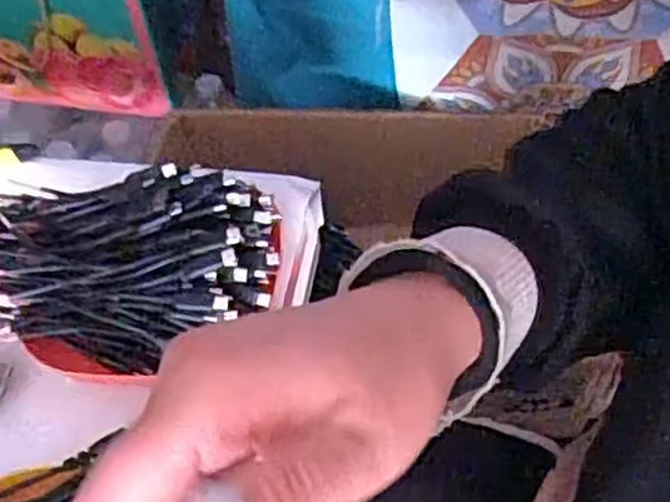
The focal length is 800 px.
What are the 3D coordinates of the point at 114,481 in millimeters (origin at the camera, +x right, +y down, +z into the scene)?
(-53, 57, 209)

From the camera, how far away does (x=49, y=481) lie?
0.389 metres

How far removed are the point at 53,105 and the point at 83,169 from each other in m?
0.511

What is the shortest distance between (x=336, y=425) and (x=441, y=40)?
572mm

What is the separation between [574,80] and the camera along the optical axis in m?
0.757

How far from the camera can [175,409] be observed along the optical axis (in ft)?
0.693

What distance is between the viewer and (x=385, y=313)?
26.1 cm

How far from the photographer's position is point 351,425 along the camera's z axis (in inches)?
8.68

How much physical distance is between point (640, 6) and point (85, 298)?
0.517 metres

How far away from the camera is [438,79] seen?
77.2 cm

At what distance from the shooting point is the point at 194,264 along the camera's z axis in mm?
427

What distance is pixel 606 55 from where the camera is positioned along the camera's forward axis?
72.2cm

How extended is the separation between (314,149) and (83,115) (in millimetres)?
349

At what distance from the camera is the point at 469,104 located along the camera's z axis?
0.798 meters

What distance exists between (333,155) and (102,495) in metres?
0.669

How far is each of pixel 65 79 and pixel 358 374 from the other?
33.64 inches

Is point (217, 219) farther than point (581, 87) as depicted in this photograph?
No

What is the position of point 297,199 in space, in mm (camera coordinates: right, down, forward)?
(-21, -33, 528)

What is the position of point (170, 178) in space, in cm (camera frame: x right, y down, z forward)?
(-8.9, -4.1, 46.8)
